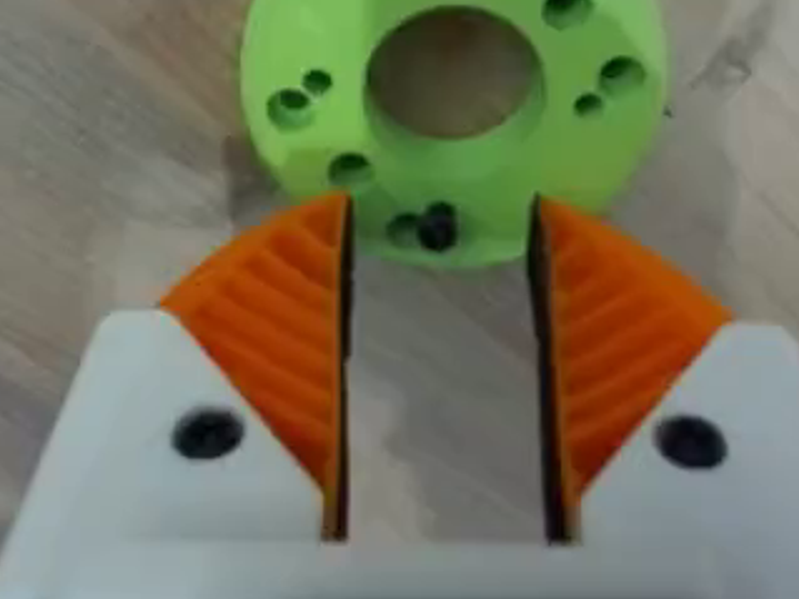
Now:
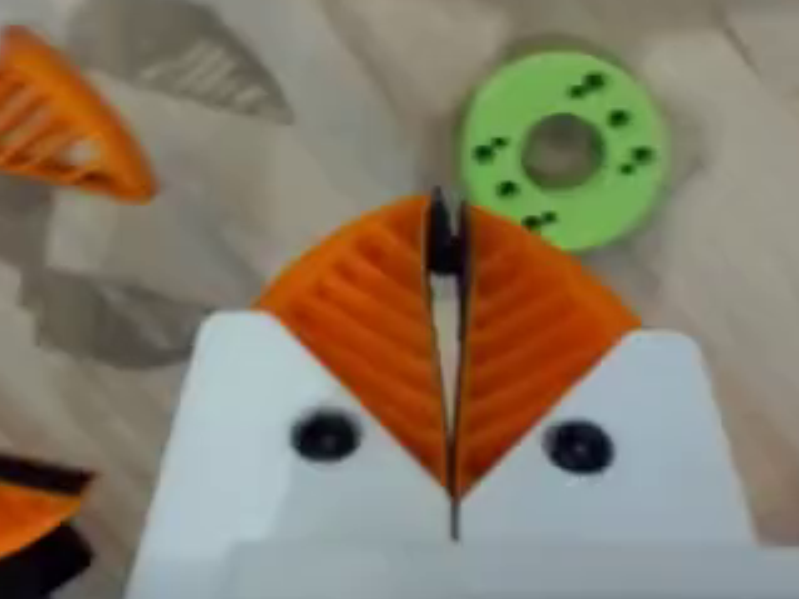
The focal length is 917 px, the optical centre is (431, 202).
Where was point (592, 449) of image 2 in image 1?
on the gripper
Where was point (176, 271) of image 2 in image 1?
out of view
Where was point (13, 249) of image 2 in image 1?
out of view
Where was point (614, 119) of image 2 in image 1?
out of view
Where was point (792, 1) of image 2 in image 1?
out of view
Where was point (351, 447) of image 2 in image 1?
on the gripper
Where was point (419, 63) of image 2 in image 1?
out of view
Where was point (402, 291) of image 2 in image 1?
on the gripper
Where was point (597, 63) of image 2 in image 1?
out of view
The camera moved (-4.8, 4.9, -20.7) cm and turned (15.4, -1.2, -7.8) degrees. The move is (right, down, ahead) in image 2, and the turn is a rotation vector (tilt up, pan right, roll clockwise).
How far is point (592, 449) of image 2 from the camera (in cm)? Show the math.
In image 1: it moves with the camera, so can't triangulate
Estimated depth ≈ 12.8 cm
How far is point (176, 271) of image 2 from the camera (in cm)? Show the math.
In image 1: out of view, so can't triangulate
Estimated depth ≈ 43.5 cm
